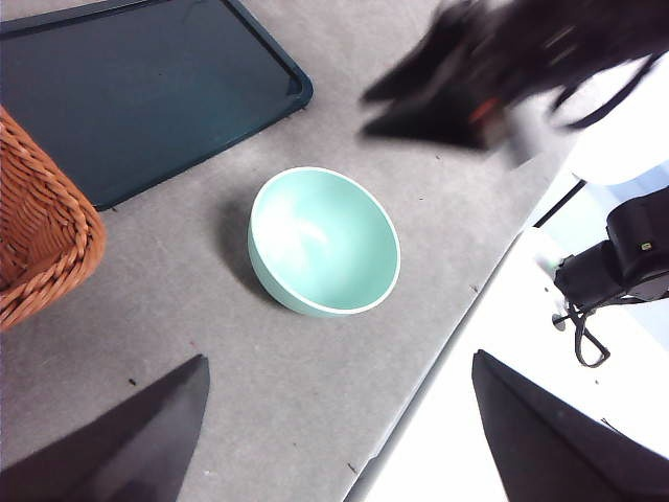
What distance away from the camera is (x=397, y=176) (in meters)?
0.50

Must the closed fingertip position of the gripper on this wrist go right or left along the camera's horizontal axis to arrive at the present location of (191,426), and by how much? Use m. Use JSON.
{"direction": "left", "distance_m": 0.036}

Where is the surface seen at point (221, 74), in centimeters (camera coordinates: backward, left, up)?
(-43.7, 11.1, 16.2)

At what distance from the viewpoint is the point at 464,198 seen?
532 mm

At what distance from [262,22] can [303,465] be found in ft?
1.41

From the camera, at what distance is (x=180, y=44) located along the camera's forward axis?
430 mm

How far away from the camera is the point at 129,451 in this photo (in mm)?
85

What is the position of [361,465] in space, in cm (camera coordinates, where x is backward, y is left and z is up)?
(-34.0, -1.3, -15.3)

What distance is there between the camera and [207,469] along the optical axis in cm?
29.3

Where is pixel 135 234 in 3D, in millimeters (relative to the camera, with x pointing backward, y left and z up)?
(-336, 146, 12)

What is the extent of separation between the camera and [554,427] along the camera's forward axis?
0.08m

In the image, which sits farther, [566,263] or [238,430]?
[566,263]

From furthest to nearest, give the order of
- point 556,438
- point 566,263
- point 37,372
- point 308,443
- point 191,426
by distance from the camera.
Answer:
point 566,263, point 308,443, point 37,372, point 191,426, point 556,438

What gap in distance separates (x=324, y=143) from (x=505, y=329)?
255 millimetres

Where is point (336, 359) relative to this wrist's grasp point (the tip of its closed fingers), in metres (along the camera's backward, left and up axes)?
(-0.245, 0.006, -0.054)

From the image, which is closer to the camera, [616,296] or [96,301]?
[96,301]

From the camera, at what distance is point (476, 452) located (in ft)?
1.28

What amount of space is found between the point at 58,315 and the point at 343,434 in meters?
0.20

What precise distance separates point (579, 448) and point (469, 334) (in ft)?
1.24

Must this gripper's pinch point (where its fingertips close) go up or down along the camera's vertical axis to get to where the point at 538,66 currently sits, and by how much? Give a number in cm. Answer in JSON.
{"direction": "up", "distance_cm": 13.5}

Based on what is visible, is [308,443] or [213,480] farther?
[308,443]

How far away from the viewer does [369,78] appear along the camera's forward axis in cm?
54.7

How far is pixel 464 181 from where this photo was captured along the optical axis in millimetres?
546

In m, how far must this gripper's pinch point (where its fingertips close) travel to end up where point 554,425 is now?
0.05

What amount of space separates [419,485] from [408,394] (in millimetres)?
66

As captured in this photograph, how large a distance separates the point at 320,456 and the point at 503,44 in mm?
286

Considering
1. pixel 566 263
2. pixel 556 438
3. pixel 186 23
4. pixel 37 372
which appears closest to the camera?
pixel 556 438
